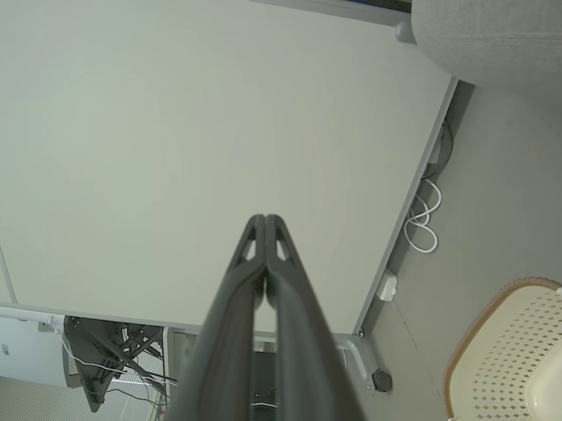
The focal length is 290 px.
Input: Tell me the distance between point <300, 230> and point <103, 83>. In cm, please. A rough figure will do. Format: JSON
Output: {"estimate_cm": 61}
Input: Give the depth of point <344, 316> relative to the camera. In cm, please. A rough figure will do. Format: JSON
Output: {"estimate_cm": 101}
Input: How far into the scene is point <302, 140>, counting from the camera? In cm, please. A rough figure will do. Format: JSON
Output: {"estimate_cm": 71}
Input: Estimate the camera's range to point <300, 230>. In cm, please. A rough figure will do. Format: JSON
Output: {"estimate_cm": 83}
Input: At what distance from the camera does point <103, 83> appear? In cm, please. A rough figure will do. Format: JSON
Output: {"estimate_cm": 62}
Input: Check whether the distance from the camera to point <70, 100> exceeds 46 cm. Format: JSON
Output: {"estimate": true}
